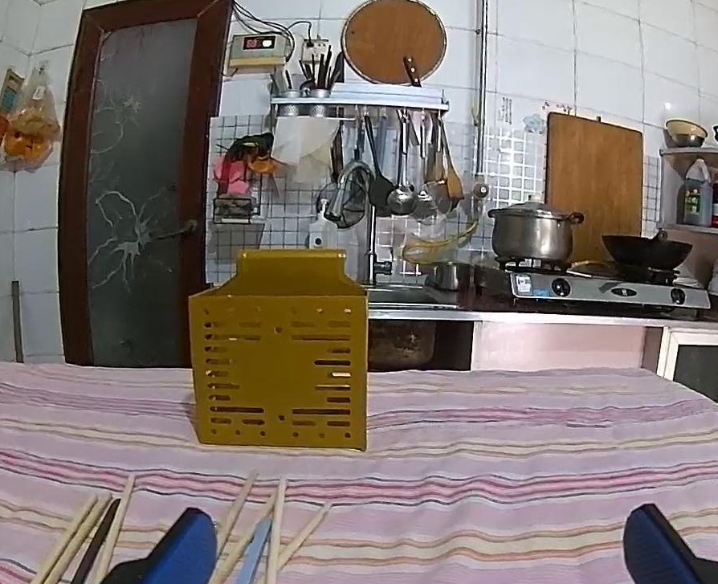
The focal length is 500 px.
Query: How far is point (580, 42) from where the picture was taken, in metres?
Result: 1.694 metres.
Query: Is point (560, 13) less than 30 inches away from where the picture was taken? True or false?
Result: False.
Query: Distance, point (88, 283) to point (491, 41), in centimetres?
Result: 178.0 centimetres.
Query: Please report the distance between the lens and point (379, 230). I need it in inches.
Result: 64.3 inches.
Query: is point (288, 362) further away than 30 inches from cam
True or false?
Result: False.
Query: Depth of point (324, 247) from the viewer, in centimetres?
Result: 165.5 centimetres.
